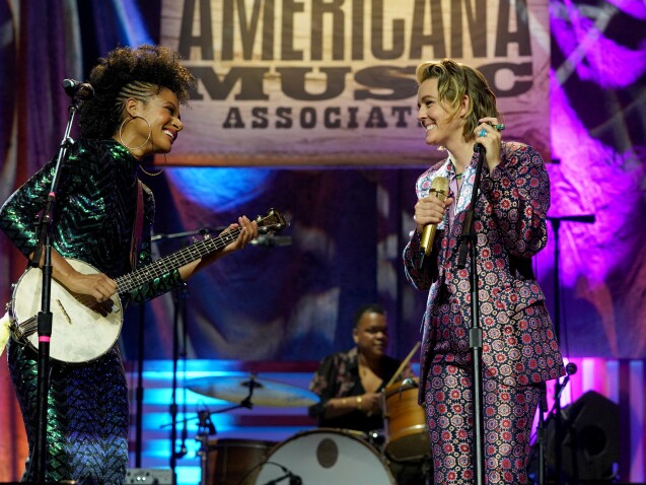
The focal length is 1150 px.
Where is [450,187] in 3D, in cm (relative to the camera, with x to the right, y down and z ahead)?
(47, -20, 421)

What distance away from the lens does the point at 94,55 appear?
8.36 meters

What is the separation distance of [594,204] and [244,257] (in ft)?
8.40

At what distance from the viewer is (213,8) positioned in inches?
326

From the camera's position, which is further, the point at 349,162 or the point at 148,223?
the point at 349,162

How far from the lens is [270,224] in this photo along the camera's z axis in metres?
5.01

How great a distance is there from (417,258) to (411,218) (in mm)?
4477

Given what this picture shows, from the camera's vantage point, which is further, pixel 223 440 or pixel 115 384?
pixel 223 440

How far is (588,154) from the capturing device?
833 centimetres

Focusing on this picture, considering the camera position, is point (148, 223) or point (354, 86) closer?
point (148, 223)

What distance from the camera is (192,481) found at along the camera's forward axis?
339 inches

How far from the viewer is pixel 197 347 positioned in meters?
8.33

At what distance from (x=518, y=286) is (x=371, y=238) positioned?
4547mm

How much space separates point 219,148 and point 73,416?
13.7 feet

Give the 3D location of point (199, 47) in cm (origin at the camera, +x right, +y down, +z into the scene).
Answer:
(-88, -140, 823)

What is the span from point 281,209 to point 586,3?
2686 millimetres

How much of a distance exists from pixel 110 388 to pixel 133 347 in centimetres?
418

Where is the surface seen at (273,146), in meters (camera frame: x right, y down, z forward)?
(-0.35, -0.67, 8.08)

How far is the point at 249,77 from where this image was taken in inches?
323

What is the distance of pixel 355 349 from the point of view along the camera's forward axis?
27.0ft

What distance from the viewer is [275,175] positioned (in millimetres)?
8562
